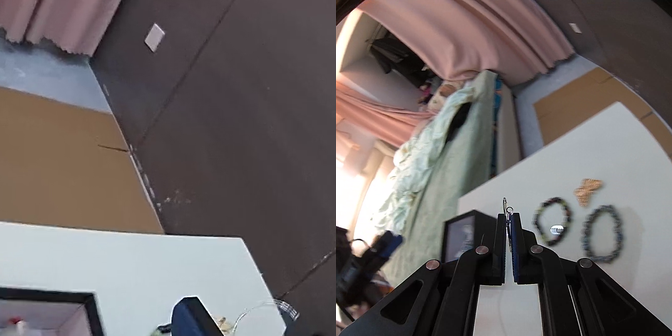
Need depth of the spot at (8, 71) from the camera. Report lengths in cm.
The spot at (8, 71) sits about 136.1cm away.
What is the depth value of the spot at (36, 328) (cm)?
Its depth is about 24.5cm.
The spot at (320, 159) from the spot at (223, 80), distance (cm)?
Around 39.8cm.
